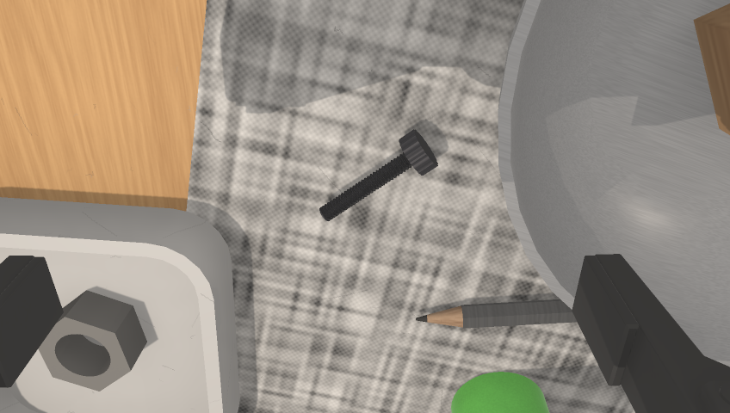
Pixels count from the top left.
Query: depth of the tray at (139,286)
Give it in centimeters. A rough figure will do.
Result: 22 cm
Query: depth of the bolt at (410,157)
Give it in centimeters. A rough figure will do.
Result: 18 cm
Query: depth of the spot at pixel (262,112)
Give it in centimeters. A rough figure will do.
Result: 19 cm
Query: depth of the nut at (89,355)
Give it in centimeters. A rough figure will do.
Result: 23 cm
Query: depth of the spot at pixel (79,243)
Give it in centimeters. A rough figure will do.
Result: 18 cm
Query: depth of the spot at pixel (72,240)
Give it in centimeters. A rough figure will do.
Result: 18 cm
Query: Of the two, the pencil at (503,314) and the spot at pixel (17,409), which is closest to the camera?
Result: the pencil at (503,314)
Query: Find the distance between the spot at pixel (161,167) and the camera. Give it in centimeters. A rough figure will do.
Result: 20 cm
